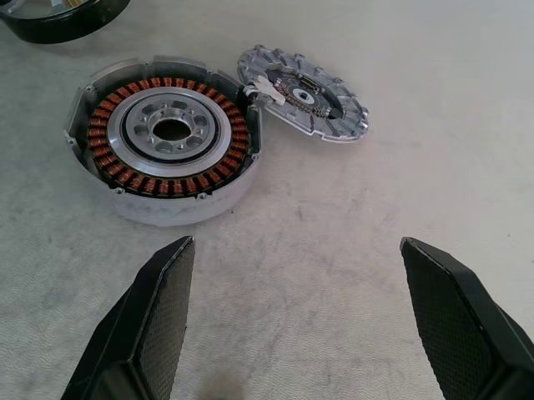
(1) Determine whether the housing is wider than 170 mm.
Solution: no
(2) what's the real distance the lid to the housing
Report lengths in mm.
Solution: 94 mm
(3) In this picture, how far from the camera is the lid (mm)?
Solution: 210 mm
